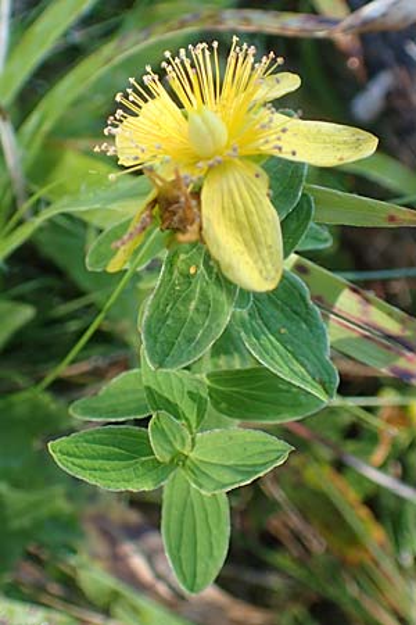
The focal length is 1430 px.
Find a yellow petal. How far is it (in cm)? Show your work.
Position in the image: (241, 225)
Opposite edges: (225, 163), (260, 290)
Span in the image = √((260 − 225)² + (290 − 163)²) = 132 px
Actual span ≈ 1.4 cm
Depth = focal length × actual span ÷ span in the image = 1430 × 1.4 ÷ 132 = 15.2 cm
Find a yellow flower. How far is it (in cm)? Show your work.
Position in the image: (225, 149)
Opposite edges: (167, 54), (280, 274)
Span in the image = √((280 − 167)² + (274 − 54)²) = 247 px
Actual span ≈ 2.6 cm
Depth = focal length × actual span ÷ span in the image = 1430 × 2.6 ÷ 247 = 15.1 cm
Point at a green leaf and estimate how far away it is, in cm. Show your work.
Position in the image: (290, 338)
Opposite edges: (262, 293), (327, 397)
Span in the image = √((327 − 262)² + (397 − 293)²) = 123 px
Actual span ≈ 1.3 cm
Depth = focal length × actual span ÷ span in the image = 1430 × 1.3 ÷ 123 = 15.1 cm
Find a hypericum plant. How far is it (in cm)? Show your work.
Position in the image: (212, 292)
Opposite edges: (179, 579), (241, 46)
Span in the image = √((241 − 179)² + (579 − 46)²) = 537 px
Actual span ≈ 5.8 cm
Depth = focal length × actual span ÷ span in the image = 1430 × 5.8 ÷ 537 = 15.4 cm
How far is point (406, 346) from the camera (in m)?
0.178
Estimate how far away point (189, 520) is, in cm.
16.0
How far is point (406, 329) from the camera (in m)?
0.178
